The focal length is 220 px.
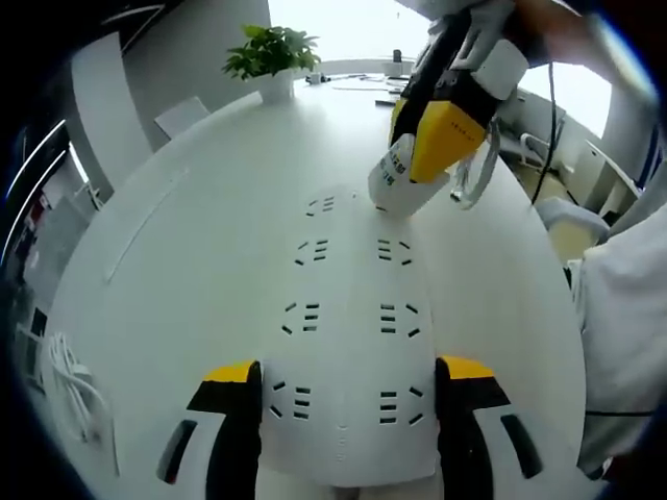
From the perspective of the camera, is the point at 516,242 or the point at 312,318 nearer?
the point at 312,318

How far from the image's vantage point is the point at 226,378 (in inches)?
3.16

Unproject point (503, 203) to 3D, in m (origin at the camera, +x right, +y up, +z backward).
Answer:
(0.184, 0.066, -0.199)

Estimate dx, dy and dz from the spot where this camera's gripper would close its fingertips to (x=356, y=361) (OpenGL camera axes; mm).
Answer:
(9, 3, 28)

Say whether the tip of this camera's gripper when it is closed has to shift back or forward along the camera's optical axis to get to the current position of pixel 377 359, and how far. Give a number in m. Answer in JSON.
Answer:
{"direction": "back", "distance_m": 0.028}

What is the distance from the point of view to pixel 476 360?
113 mm

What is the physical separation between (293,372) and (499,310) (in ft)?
0.474

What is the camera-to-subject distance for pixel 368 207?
156 millimetres

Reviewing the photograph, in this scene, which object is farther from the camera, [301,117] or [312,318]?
[301,117]

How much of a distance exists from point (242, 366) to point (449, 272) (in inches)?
5.97

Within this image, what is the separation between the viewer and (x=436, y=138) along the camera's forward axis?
85 millimetres

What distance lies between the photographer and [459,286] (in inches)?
5.78

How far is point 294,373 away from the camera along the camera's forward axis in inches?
3.79

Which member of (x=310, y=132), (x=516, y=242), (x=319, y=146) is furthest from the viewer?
(x=310, y=132)

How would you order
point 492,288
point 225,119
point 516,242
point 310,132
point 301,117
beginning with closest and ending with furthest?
point 492,288
point 516,242
point 310,132
point 301,117
point 225,119

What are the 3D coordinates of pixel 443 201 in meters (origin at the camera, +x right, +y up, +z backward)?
(0.102, 0.061, -0.204)

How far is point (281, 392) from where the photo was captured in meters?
0.092

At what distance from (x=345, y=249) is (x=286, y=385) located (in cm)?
8.4

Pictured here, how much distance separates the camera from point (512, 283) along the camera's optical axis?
5.56 inches

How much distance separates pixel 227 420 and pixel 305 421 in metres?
0.039

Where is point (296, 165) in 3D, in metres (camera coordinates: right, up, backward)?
(-0.063, 0.129, -0.275)

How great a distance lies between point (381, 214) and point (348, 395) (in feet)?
0.385

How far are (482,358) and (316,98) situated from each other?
2.559ft

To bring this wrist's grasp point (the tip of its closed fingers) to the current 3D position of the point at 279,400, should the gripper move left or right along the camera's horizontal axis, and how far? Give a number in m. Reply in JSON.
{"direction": "left", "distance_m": 0.028}

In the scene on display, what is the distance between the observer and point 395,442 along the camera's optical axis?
7.2cm

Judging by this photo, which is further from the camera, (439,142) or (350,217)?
(350,217)

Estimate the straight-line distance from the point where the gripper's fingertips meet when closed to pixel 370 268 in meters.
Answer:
0.050
